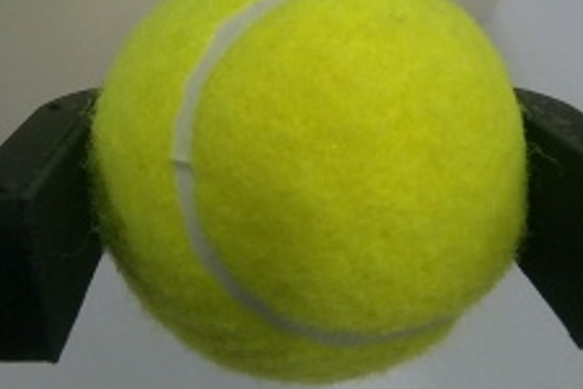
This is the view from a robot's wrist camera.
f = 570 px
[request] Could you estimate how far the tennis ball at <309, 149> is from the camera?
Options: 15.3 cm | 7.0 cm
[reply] 7.0 cm
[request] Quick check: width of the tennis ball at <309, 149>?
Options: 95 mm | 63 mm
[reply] 63 mm
